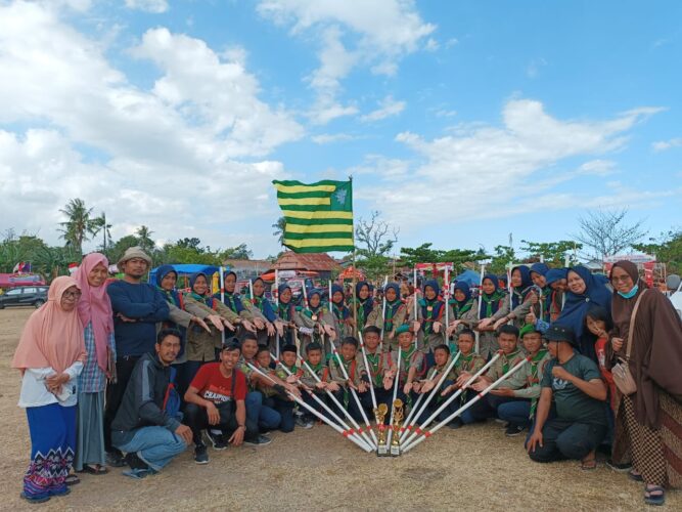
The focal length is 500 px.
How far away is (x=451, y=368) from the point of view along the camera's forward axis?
6.20m

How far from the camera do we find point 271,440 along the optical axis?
219 inches

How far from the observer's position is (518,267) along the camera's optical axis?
20.8 ft

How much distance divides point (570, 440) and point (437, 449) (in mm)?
1314

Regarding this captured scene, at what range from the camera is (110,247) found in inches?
2128

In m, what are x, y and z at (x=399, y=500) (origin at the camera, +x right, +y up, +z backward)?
(0.46, -1.94, -3.96)

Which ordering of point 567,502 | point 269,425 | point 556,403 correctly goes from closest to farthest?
1. point 567,502
2. point 556,403
3. point 269,425

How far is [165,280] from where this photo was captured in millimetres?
5594

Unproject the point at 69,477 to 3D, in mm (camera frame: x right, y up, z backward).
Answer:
(-2390, -1945, -4375)

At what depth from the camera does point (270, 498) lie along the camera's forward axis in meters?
4.06

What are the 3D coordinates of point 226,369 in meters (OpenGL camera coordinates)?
(-1.21, -1.20, -5.27)

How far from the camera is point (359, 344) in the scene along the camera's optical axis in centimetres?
680

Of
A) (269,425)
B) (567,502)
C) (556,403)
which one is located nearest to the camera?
(567,502)

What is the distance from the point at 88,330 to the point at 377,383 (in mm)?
3523

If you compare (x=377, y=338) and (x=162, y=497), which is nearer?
(x=162, y=497)

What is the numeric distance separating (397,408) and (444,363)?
3.20ft

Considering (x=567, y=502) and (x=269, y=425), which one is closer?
(x=567, y=502)

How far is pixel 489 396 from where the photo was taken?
591 centimetres

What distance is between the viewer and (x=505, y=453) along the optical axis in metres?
5.04

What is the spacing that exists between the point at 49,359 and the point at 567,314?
4818 mm

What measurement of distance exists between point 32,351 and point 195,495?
5.83 feet

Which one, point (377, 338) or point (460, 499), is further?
point (377, 338)

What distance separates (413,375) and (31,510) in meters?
4.23
